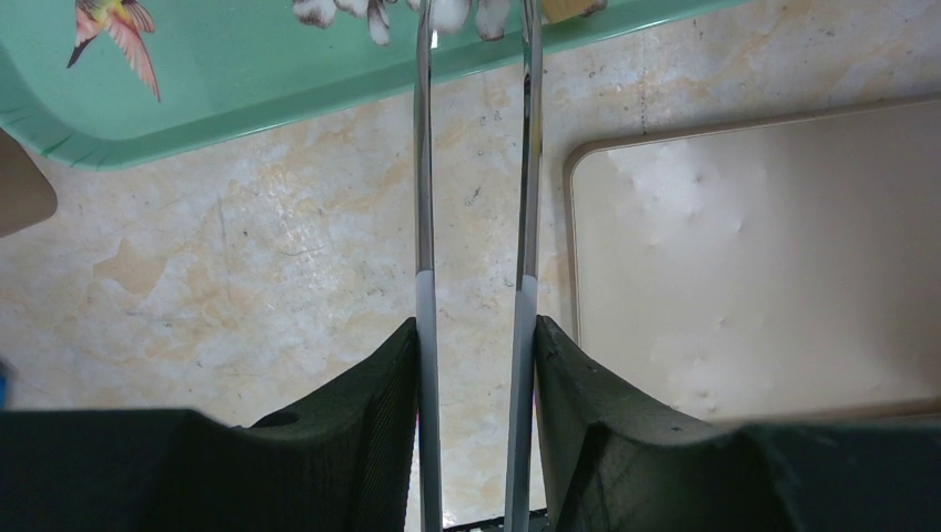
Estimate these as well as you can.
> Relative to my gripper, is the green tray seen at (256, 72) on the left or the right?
left
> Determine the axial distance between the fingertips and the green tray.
122 mm
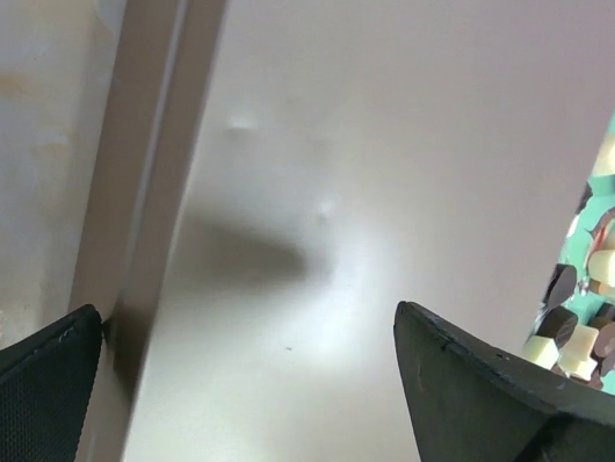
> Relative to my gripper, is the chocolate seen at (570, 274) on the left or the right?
right
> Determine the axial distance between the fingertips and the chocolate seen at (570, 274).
133 mm
